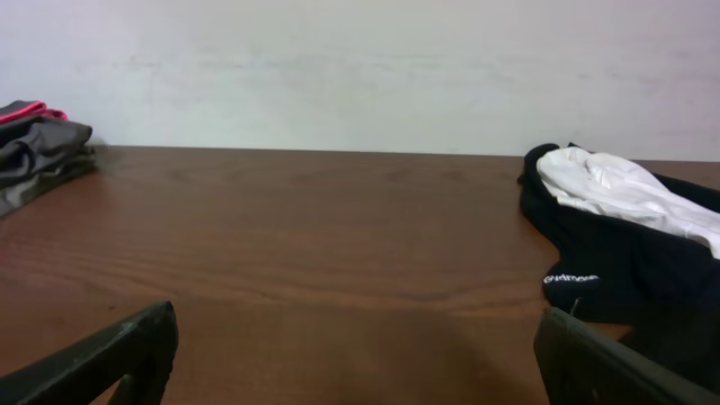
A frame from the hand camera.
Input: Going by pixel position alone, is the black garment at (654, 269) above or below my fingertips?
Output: Above
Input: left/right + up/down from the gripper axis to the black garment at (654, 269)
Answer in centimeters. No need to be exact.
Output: Right 26 centimeters, down 11 centimeters
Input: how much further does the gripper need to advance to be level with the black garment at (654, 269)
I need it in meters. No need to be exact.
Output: 0.19 meters
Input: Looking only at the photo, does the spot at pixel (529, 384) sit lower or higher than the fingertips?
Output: Lower
